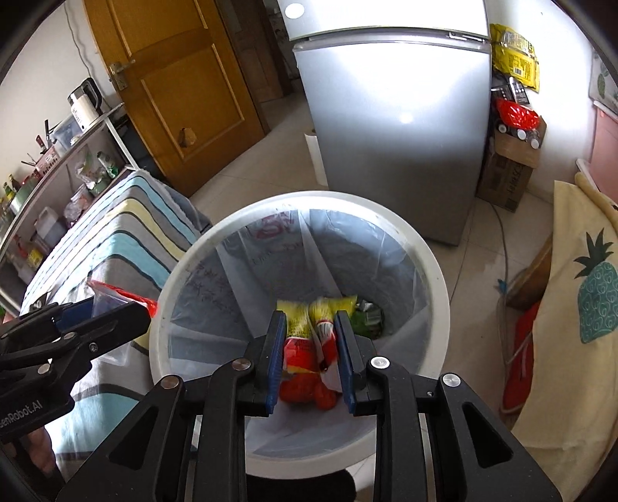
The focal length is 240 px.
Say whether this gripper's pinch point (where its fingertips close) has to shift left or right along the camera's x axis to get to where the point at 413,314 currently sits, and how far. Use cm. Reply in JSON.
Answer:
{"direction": "right", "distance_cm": 8.1}

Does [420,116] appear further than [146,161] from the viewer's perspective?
No

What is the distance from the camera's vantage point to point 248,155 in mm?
1415

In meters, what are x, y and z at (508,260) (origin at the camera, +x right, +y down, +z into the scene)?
(0.664, 0.002, 0.580)

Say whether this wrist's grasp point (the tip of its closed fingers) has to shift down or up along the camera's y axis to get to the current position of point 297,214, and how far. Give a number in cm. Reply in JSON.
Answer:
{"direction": "up", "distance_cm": 8.3}

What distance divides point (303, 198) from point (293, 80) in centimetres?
306.6

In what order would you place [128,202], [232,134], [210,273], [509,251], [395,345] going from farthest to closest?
[232,134]
[509,251]
[128,202]
[210,273]
[395,345]

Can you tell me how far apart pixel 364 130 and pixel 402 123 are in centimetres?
10.9

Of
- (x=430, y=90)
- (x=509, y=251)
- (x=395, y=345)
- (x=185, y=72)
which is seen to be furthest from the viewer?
(x=185, y=72)

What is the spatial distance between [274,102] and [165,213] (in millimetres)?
2507

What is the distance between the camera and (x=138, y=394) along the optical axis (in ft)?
0.417

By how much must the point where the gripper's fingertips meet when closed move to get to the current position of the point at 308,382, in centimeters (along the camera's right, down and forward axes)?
(0.0, 9.1, 9.7)

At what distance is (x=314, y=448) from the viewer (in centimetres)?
11.2

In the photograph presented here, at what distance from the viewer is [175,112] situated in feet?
3.200

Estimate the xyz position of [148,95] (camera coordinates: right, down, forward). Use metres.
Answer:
(-0.824, -0.854, 0.795)

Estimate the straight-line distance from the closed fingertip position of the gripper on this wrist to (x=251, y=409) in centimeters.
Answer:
6.9

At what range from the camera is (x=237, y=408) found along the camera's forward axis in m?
0.062

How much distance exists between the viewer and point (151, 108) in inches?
33.44

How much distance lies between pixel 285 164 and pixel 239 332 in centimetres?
111.2

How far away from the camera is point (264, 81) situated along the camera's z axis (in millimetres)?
2183

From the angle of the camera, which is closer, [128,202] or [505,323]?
[128,202]

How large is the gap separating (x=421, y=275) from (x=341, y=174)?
2.042 ft

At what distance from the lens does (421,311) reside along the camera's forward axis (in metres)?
0.150

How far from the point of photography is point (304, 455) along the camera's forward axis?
104 millimetres

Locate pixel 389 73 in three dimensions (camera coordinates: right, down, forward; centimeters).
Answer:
(17.2, -39.2, 36.3)

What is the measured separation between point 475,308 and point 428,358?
0.587 meters

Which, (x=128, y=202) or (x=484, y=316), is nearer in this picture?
(x=128, y=202)
